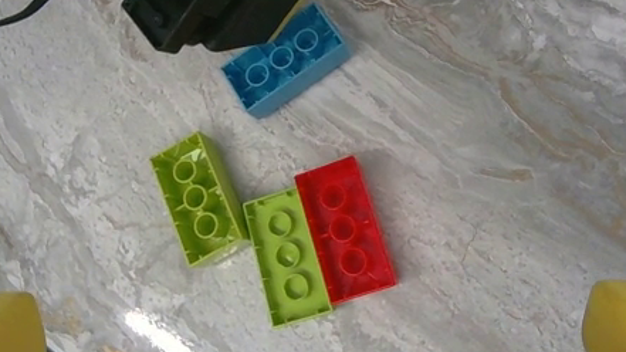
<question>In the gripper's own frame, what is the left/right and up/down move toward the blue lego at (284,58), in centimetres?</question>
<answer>It's 1.2 cm to the left and 3.3 cm down.</answer>
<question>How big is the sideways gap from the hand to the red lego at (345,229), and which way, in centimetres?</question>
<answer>I'd say 1.8 cm to the right.</answer>
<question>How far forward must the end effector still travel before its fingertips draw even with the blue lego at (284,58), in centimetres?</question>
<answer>Looks like 20.9 cm.</answer>
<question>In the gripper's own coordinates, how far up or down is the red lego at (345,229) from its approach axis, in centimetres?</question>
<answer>The gripper's vertical error to the red lego at (345,229), expressed in its own frame, is 9.7 cm down.</answer>
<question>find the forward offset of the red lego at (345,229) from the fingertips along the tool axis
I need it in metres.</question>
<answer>0.147 m forward.</answer>
